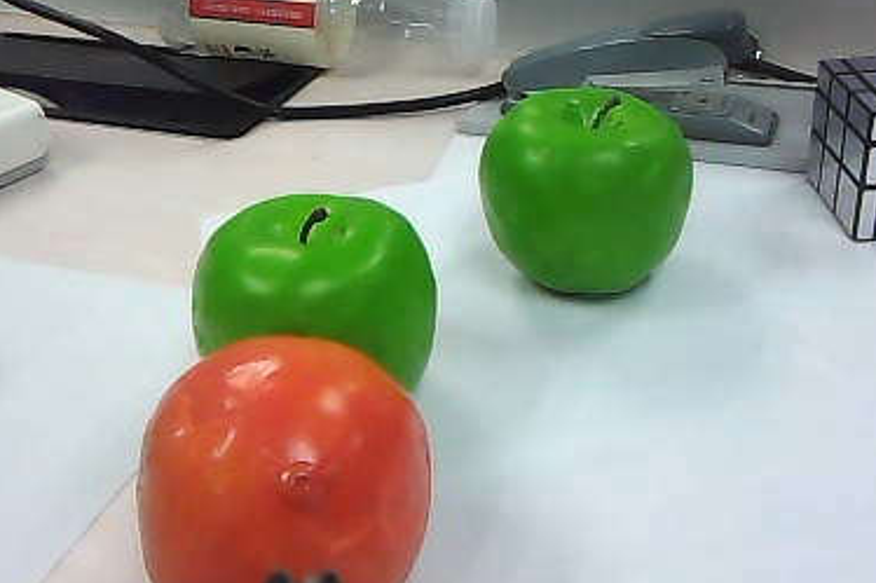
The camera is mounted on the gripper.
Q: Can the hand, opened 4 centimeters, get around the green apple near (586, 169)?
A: No
